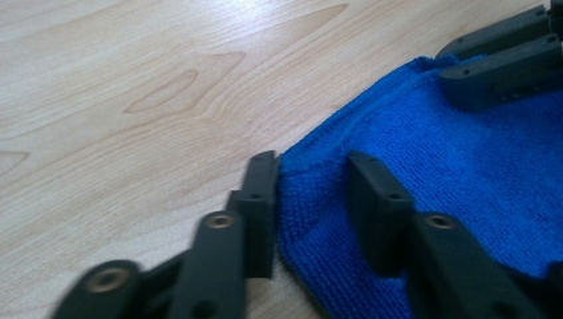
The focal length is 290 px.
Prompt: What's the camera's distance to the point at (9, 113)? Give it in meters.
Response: 0.117 m.

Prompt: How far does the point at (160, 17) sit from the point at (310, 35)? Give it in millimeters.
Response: 79 mm.

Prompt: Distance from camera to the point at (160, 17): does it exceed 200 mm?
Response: No.

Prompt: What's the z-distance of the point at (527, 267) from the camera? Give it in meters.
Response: 0.090 m.

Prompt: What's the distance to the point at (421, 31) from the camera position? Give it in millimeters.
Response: 163 mm.

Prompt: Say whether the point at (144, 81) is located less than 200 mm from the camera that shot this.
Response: Yes.

